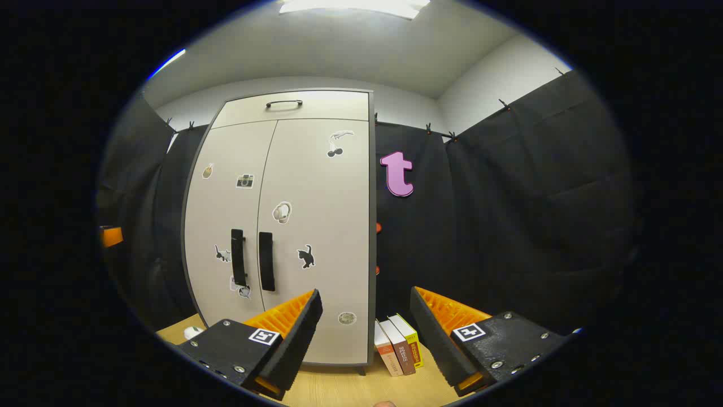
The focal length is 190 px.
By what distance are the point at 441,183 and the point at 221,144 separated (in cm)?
105.8

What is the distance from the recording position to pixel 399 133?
0.991 m

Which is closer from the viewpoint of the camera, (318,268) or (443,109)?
(318,268)

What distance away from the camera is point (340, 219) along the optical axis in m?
0.398

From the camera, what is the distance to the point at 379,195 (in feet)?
2.868

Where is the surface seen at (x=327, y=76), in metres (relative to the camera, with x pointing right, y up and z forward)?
(-0.408, 1.726, 1.531)

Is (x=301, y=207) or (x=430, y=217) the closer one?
(x=301, y=207)

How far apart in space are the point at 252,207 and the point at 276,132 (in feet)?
0.812

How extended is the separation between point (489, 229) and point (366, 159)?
2.570 feet

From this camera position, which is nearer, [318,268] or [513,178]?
[318,268]

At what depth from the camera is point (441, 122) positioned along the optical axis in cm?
178.5

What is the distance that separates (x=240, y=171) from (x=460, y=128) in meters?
1.927

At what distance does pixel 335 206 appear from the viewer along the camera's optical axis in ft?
1.319

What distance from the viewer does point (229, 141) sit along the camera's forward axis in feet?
1.318

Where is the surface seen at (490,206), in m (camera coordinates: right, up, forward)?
(0.680, 0.011, 0.796)

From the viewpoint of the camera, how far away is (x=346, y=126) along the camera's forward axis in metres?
0.452

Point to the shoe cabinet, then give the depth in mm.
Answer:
(282, 226), 375 mm

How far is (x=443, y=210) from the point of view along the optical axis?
931 millimetres
